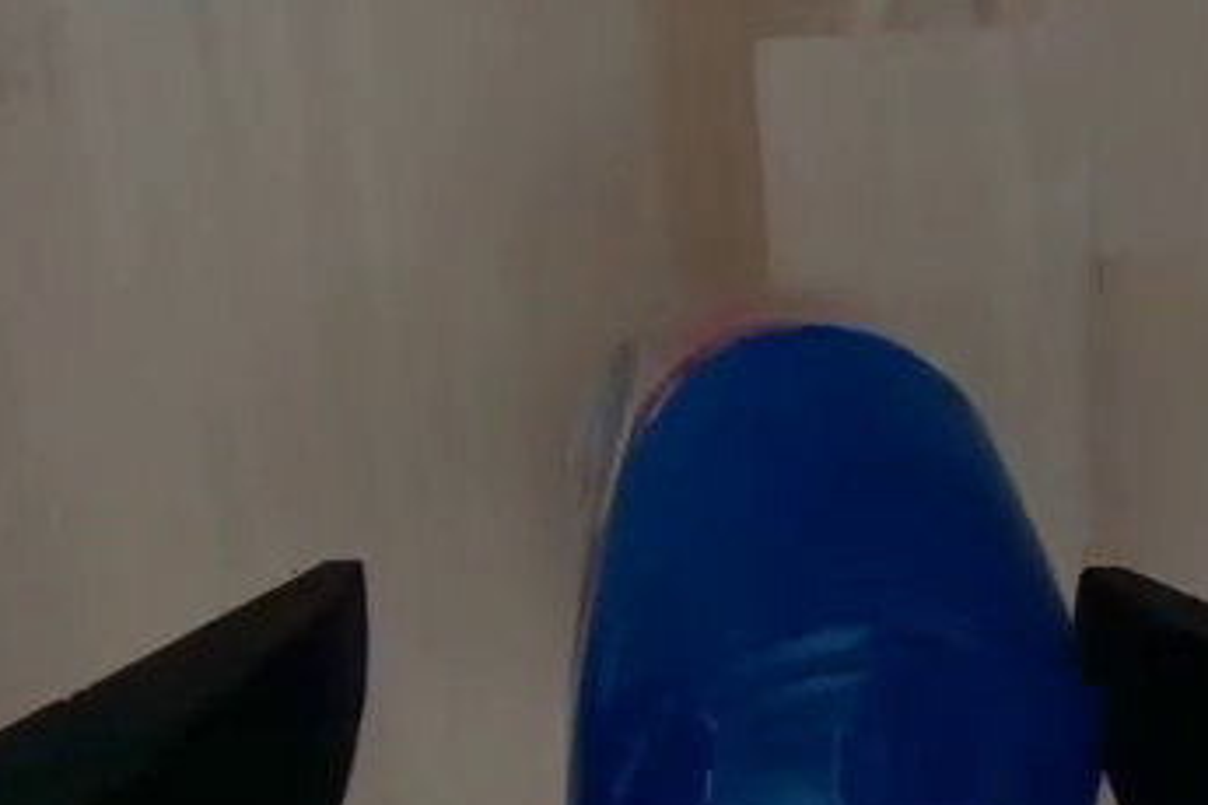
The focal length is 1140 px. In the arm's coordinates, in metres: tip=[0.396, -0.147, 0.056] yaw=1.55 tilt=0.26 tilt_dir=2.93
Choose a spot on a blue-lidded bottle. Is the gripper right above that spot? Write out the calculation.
Blue-lidded bottle: at (828, 680)
Where the gripper would land: (746, 626)
Offset right in the image ≈ 0.002 m
Offset up in the image ≈ 0.004 m
Image right, in the arm's axes = (cos(yaw), sin(yaw)) = (cos(1.55), sin(1.55)) = (0.021, 1.000)
Image up, in the arm's axes = (-sin(yaw), cos(yaw)) = (-1.000, 0.021)
Move = offset right × image right + offset up × image up = 0.002 × (0.021, 1.000) + 0.004 × (-1.000, 0.021) = (-0.004, 0.002) m
Goal = tip + move = (0.396, -0.147) + (-0.004, 0.002) = (0.392, -0.145) m
Length of the move = √((-0.004)² + 0.002²) = 0.004 m
Lined up (within 0.02 m)? 0.004 < 0.02, so yes
